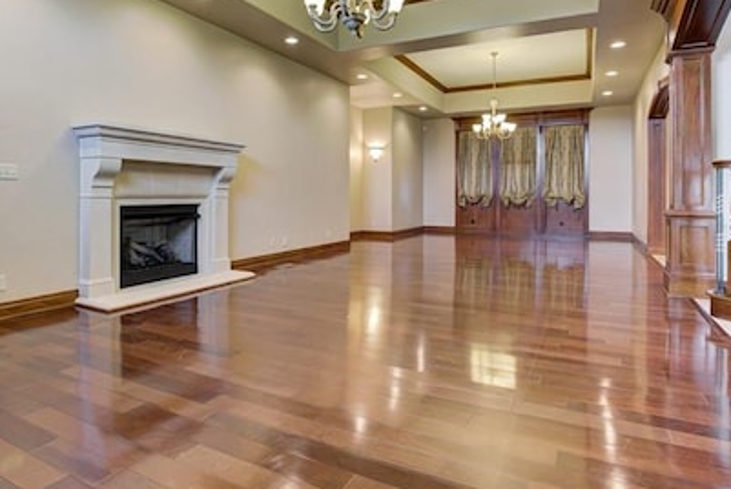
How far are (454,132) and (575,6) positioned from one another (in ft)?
21.5

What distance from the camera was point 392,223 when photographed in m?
10.3

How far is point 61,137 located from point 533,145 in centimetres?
969

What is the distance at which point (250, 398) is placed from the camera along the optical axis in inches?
93.3

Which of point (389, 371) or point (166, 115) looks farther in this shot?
point (166, 115)

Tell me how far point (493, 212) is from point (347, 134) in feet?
15.5

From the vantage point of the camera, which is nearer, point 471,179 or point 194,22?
point 194,22

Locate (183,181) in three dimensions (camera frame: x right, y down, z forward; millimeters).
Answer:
(-2004, -707, 4981)

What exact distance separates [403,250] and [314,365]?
5493 millimetres

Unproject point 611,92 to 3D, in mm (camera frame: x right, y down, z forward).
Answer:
(4543, -2887, 8833)

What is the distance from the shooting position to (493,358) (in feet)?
9.79

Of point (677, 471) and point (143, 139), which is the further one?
point (143, 139)

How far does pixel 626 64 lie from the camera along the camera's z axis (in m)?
6.98

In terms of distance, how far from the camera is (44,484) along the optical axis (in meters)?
1.67

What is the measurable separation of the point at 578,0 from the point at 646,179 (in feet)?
12.8

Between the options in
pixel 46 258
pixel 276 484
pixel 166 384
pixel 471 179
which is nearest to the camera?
pixel 276 484

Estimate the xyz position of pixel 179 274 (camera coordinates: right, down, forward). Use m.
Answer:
(-2.08, 0.31, 5.17)

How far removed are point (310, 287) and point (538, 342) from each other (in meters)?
2.41

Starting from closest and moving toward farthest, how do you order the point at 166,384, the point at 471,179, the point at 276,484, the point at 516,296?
the point at 276,484 → the point at 166,384 → the point at 516,296 → the point at 471,179

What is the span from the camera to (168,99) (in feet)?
15.7

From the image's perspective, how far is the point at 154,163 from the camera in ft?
15.0

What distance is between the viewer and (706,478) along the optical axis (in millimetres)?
1849

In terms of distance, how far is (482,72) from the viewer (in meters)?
9.07
